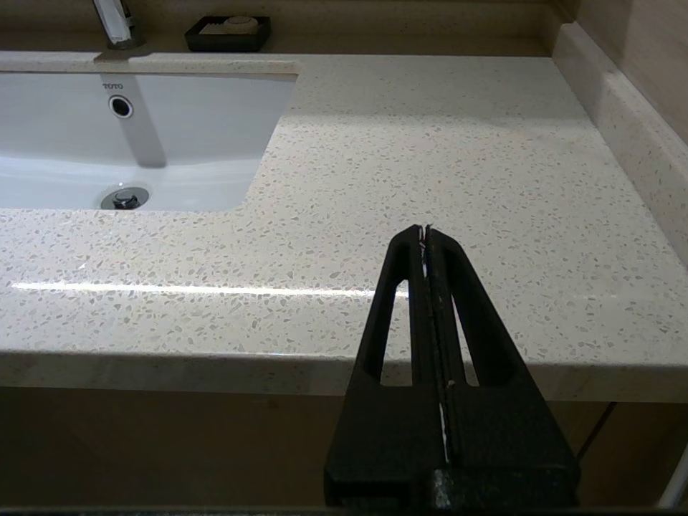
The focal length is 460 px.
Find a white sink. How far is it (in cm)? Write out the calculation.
Pixel: (23, 135)
Opposite edges: (109, 193), (111, 74)
Span in pixels = √((111 - 109)² + (193 - 74)²) = 119 px
Actual span ≈ 13.7 cm
Distance = focal length × actual span / span in pixels = 460 × 13.7 / 119 = 53.0 cm
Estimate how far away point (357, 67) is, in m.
0.510
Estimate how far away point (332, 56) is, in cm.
53.0
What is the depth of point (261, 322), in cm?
24.5
